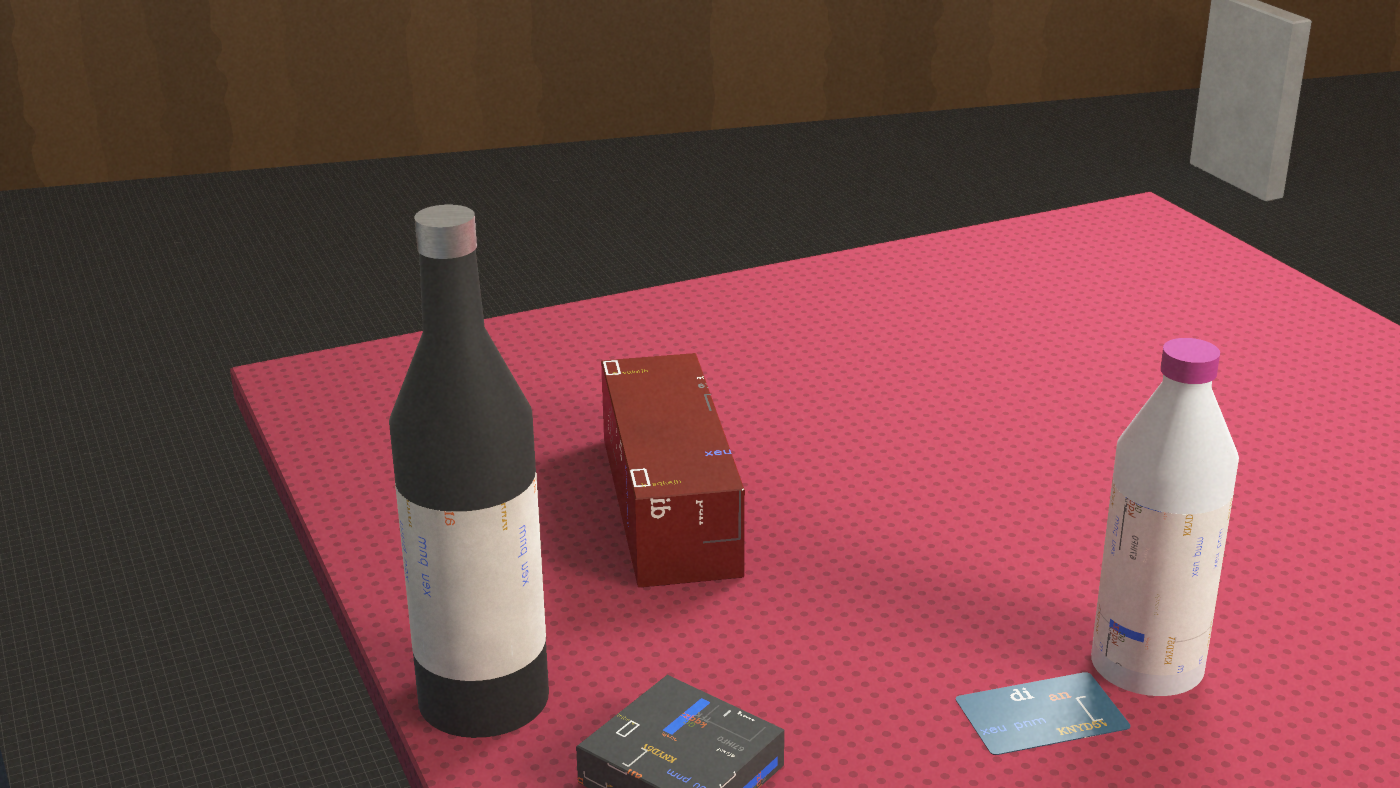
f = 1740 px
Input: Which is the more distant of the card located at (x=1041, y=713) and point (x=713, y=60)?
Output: point (x=713, y=60)
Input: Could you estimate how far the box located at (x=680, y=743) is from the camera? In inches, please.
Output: 36.8
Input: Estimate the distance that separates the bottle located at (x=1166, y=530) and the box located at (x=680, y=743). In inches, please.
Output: 11.5
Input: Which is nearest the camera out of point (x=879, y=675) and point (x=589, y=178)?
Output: point (x=879, y=675)
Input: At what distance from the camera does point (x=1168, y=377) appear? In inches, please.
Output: 37.0
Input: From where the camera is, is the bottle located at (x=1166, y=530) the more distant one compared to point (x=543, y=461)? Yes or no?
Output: No.
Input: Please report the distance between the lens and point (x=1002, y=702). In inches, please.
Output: 39.5
